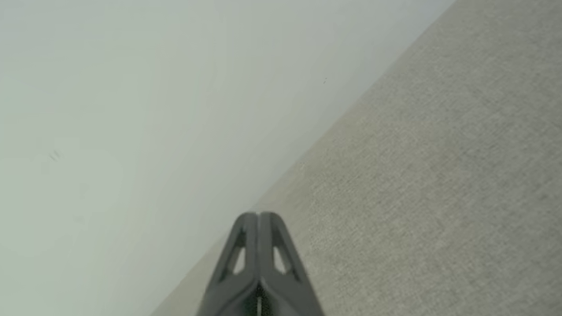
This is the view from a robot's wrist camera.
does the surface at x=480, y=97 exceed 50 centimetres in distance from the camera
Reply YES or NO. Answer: NO
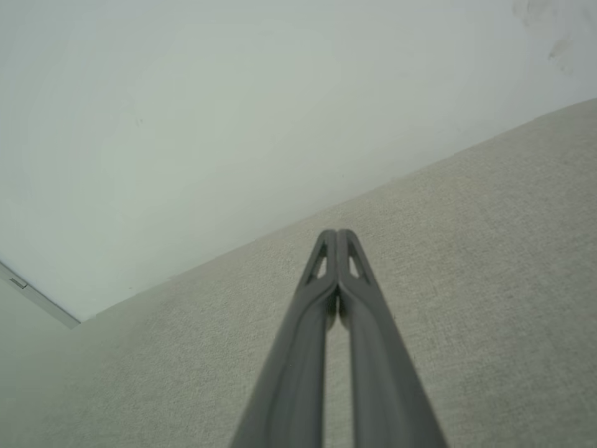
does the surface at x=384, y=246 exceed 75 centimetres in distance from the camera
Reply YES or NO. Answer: NO
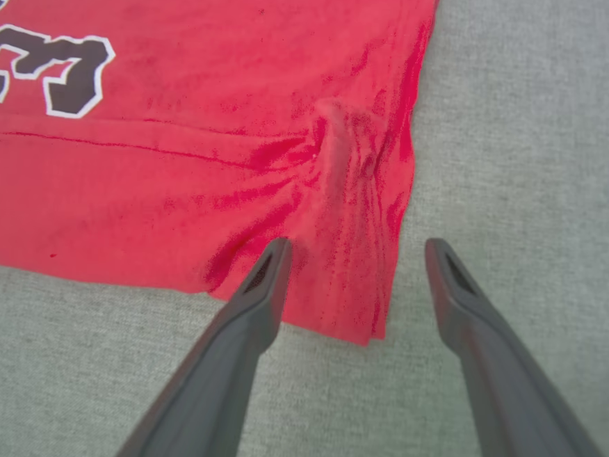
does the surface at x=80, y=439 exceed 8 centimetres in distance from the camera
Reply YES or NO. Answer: YES
